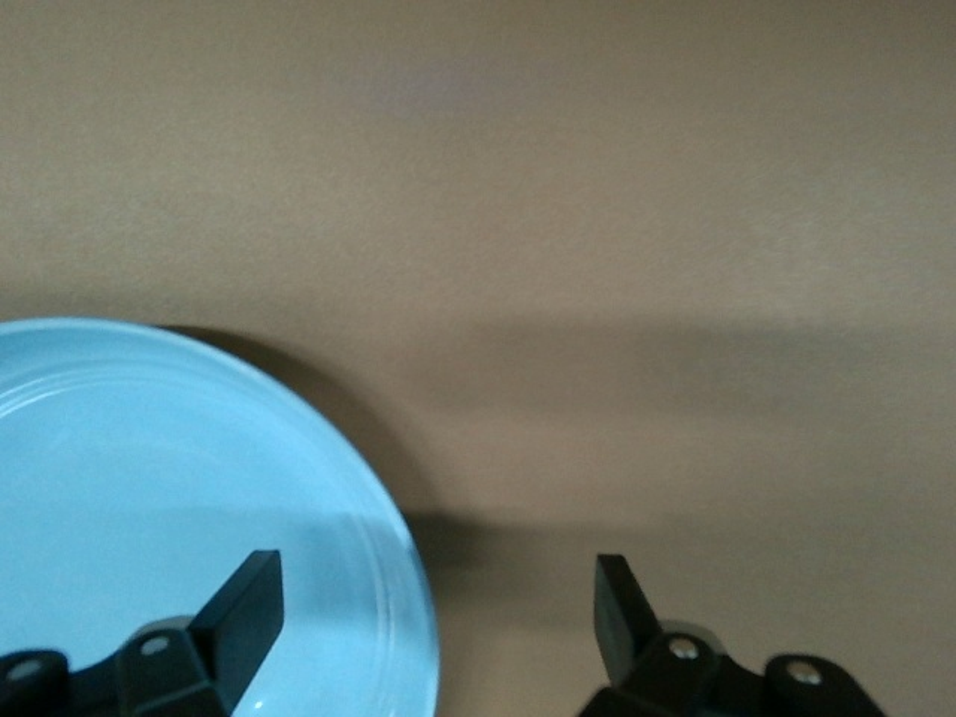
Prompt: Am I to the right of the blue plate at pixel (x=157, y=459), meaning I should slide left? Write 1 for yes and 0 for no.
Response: 1

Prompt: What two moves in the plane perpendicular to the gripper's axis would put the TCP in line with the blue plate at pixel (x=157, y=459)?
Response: 0.089 metres left; 0.028 metres up

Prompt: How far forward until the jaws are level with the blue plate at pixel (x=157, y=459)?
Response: ~0.018 metres

